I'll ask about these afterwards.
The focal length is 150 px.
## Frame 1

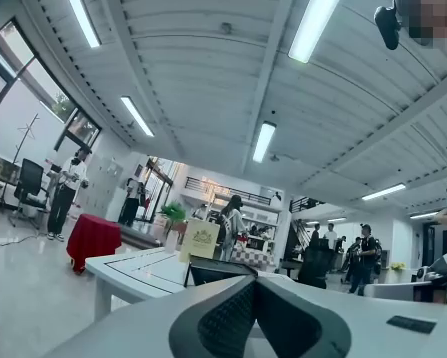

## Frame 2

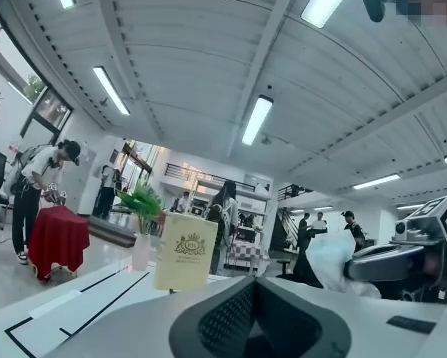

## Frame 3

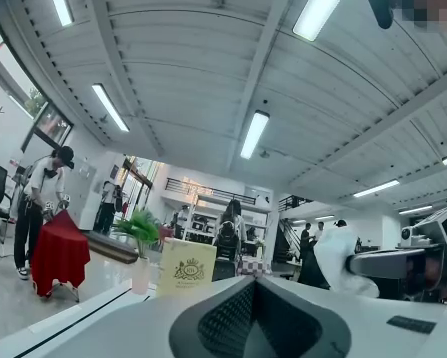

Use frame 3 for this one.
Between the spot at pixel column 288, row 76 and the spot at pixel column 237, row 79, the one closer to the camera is the spot at pixel column 288, row 76.
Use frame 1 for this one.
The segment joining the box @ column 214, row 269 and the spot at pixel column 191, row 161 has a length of 4.4 m.
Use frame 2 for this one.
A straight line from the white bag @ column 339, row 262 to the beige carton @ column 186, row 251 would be 0.4 m long.
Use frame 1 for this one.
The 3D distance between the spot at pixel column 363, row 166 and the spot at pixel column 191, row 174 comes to 4.6 m.
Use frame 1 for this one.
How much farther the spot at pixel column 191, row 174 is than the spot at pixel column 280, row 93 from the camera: 2.7 m.
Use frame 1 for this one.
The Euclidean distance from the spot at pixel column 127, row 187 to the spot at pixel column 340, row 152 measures 5.9 m.
